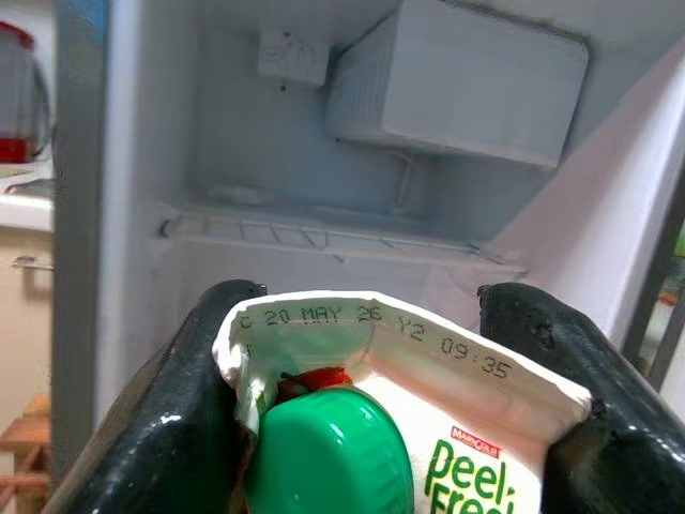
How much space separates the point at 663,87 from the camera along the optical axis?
0.325 metres

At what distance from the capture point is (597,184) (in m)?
0.367

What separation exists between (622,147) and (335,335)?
375mm

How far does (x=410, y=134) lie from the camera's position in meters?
0.368

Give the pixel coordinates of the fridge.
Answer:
(321,162)

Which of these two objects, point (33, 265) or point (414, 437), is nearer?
point (414, 437)

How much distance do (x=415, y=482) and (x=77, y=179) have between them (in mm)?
225

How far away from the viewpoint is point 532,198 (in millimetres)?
435

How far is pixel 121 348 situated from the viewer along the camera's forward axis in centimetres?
25.7

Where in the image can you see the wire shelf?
(333, 239)

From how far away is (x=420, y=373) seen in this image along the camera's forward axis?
6.9cm

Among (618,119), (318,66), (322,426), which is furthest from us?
(318,66)

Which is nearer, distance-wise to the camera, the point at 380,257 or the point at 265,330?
the point at 265,330

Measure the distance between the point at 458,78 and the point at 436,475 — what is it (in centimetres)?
35.8

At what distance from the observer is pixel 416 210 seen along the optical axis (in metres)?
0.649

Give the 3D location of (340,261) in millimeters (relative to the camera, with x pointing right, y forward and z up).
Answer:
(0, 442, -10)

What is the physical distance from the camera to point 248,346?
0.067 m

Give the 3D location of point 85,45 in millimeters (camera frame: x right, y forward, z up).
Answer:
(-122, 207, 99)

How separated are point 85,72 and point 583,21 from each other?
0.368 m
